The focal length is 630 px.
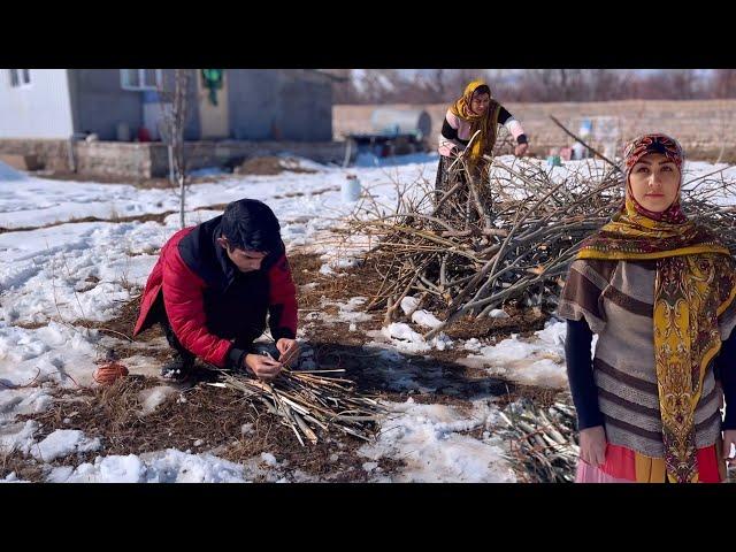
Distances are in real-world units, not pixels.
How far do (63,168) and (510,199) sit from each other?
43.0 feet

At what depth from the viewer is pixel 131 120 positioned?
49.7 ft

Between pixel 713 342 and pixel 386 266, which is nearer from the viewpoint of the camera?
pixel 713 342

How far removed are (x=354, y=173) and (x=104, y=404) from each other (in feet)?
40.8

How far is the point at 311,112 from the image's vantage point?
766 inches

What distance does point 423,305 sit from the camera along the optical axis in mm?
4367

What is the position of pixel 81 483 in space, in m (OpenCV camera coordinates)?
(-1.12, 0.81, 2.46)

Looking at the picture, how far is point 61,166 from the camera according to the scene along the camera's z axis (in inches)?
578

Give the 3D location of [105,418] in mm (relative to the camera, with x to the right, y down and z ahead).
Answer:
(-1226, 663, 2941)

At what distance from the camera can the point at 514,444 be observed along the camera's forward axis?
100.0 inches

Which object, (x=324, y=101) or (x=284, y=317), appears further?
(x=324, y=101)

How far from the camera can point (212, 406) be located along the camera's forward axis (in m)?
3.01

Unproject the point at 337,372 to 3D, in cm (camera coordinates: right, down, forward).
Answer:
(-16, 50, 329)

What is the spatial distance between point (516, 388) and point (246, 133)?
50.2 feet

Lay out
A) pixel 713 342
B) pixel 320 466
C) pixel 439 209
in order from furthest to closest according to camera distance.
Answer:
pixel 439 209 → pixel 320 466 → pixel 713 342

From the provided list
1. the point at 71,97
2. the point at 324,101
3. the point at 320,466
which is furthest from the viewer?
the point at 324,101

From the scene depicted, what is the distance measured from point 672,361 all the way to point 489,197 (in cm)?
301

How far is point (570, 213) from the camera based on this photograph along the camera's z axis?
162 inches

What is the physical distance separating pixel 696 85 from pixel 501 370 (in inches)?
1274

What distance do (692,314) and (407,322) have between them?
2648mm

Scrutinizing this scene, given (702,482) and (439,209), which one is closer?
(702,482)

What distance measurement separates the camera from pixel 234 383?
3.08m

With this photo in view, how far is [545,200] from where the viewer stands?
4.20 meters
